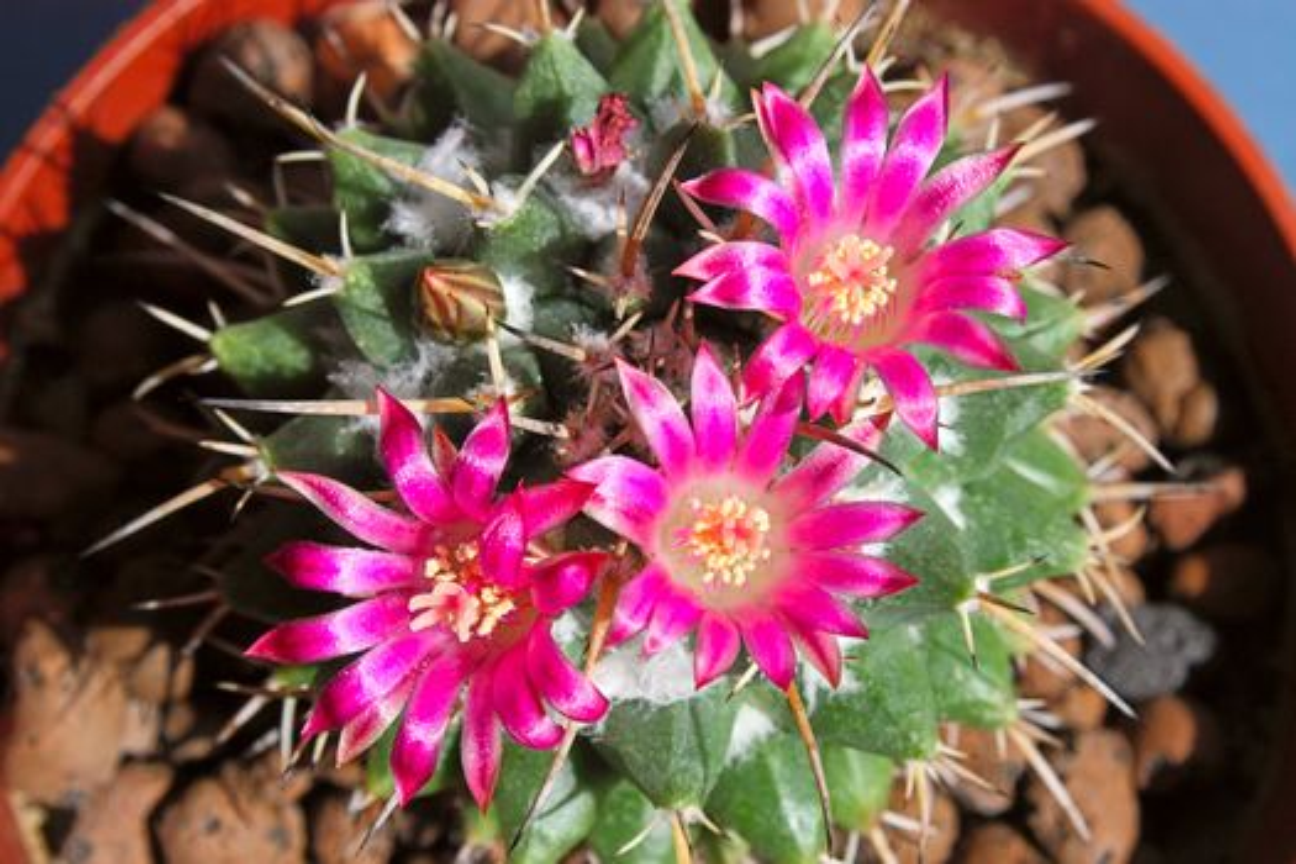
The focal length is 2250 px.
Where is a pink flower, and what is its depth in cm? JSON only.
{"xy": [440, 608], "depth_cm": 13.4}
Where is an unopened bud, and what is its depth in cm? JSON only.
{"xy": [460, 299], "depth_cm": 14.3}
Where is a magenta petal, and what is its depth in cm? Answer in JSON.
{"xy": [334, 633], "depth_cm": 13.4}
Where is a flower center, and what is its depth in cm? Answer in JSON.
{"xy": [460, 596], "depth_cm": 13.3}
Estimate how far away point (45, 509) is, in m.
0.201
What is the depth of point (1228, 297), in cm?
21.3
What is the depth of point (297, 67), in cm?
21.3
